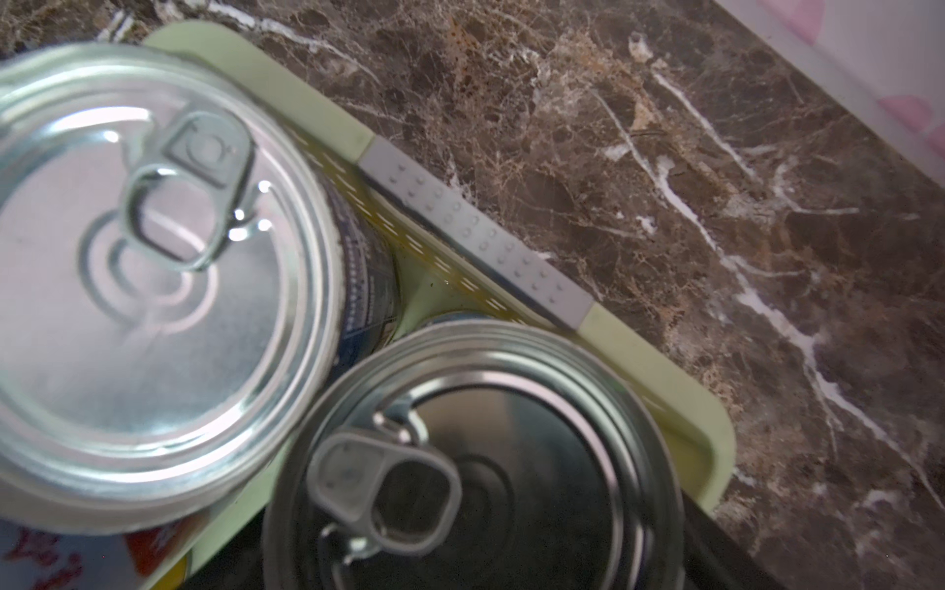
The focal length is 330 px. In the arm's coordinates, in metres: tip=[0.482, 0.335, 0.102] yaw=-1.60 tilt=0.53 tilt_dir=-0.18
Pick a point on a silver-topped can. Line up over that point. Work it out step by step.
Silver-topped can: at (182, 256)
Spot straight below the gripper: (456, 404)
Offset right in the picture ~ -0.060 m
Offset up in the picture ~ 0.055 m
Picture right, in the arm's axes = (cos(yaw), sin(yaw)) = (cos(-1.60), sin(-1.60)) = (-0.029, -1.000)
Picture up, in the arm's axes = (-sin(yaw), cos(yaw)) = (1.000, -0.029)
Move = offset right * picture right + offset up * picture up = -0.060 * (-0.029, -1.000) + 0.055 * (1.000, -0.029) = (0.057, 0.058) m
Goal = tip + move = (0.482, 0.335) + (0.057, 0.058) = (0.539, 0.393) m
Length of the move = sqrt(0.057**2 + 0.058**2) = 0.081 m
Lined up already (within 0.02 m)? 0.081 >= 0.02, so no
